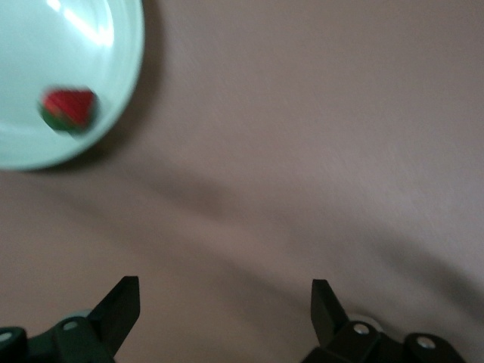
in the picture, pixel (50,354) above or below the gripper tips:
below
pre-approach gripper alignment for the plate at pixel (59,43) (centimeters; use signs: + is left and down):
(12.7, -16.2)
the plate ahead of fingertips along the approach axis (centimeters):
6.6
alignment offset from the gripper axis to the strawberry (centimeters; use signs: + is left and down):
(11.3, -11.1)
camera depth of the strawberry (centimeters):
20.4
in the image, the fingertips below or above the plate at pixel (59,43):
below
